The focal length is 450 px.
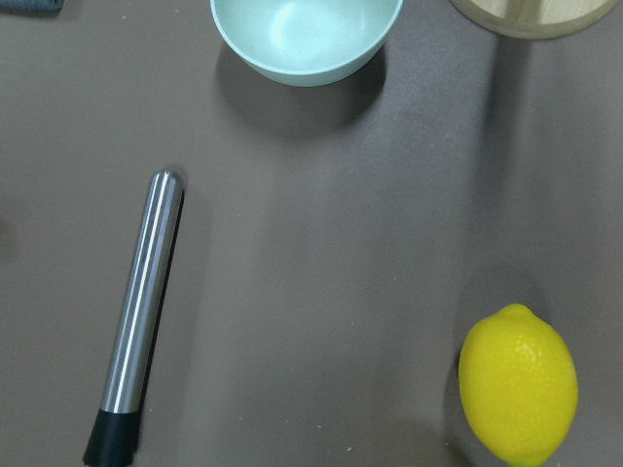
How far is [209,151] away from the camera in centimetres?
35.3

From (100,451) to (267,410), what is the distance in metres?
0.11

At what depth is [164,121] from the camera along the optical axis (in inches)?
14.26

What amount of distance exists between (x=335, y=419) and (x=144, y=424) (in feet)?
0.45

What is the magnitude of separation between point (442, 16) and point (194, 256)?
0.882 feet

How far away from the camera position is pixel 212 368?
0.32 m

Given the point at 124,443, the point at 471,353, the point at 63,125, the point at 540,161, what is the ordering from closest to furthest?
the point at 471,353, the point at 124,443, the point at 540,161, the point at 63,125

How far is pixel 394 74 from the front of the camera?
34.9cm

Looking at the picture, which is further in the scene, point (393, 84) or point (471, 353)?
point (393, 84)

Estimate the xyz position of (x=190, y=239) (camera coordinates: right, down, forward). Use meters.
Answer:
(-0.093, 0.006, 0.342)

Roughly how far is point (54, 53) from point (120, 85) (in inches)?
2.83

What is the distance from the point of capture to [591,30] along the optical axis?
1.110ft

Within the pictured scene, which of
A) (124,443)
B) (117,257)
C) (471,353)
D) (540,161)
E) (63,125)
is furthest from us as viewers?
(63,125)

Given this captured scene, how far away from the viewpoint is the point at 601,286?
305 mm

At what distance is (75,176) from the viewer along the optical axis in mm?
362

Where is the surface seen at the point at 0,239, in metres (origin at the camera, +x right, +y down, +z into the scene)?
(-0.250, 0.006, 0.359)

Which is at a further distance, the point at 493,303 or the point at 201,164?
the point at 201,164

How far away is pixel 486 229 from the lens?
0.32 m

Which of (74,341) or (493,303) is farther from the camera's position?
(74,341)

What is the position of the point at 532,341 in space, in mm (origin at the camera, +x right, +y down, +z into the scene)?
(123, 61, 251)

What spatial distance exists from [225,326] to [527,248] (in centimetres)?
22.1

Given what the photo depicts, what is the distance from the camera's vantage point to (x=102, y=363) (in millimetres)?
332

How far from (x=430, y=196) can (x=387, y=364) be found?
0.12 m
